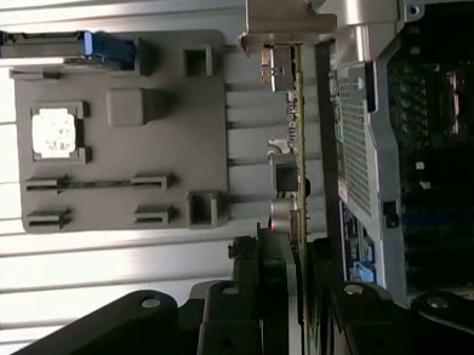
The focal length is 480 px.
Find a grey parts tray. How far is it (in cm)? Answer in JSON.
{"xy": [124, 149], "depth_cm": 50.2}
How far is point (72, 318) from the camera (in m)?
0.516
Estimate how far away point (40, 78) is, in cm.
46.3
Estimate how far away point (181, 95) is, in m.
0.500
